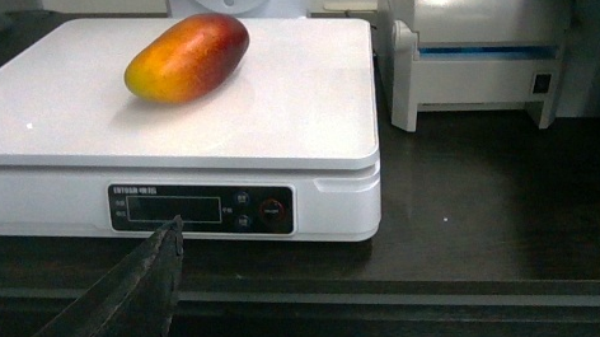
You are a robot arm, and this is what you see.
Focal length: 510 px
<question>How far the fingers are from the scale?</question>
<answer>11.5 in</answer>
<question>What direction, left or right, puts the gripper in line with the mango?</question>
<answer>left</answer>
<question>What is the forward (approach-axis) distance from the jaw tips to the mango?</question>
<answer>11.0 in</answer>
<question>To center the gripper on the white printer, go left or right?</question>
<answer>right</answer>
